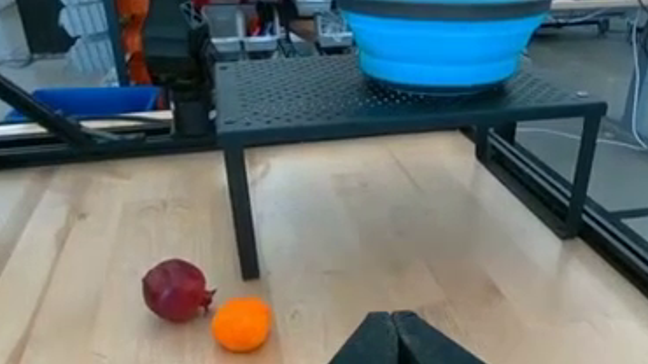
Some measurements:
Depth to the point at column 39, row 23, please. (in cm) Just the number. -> 446.6
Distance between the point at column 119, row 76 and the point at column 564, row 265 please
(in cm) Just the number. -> 257.8
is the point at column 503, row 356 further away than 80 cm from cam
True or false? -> false
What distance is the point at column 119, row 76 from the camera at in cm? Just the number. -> 272.2
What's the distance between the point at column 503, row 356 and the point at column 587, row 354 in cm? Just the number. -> 6.1
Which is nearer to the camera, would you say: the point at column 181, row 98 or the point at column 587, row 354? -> point at column 587, row 354
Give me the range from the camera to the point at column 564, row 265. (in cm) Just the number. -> 49.6
